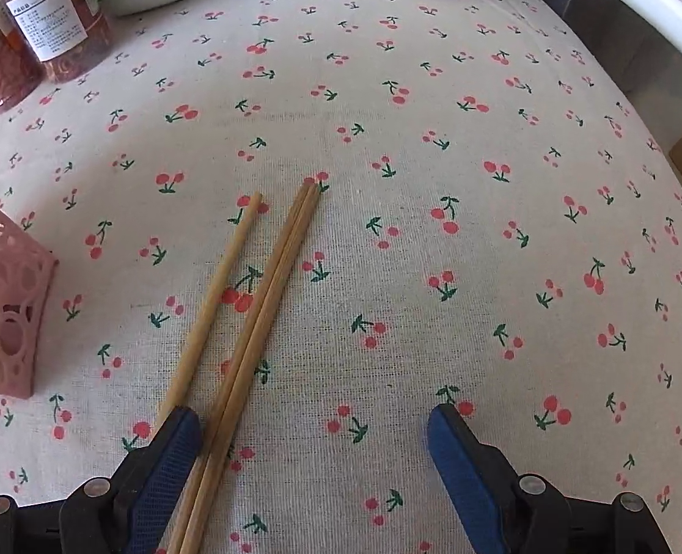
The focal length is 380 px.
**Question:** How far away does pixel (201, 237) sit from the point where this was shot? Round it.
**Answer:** 6 inches

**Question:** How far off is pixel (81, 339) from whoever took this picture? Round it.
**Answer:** 5 inches

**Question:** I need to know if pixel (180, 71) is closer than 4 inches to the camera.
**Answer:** No

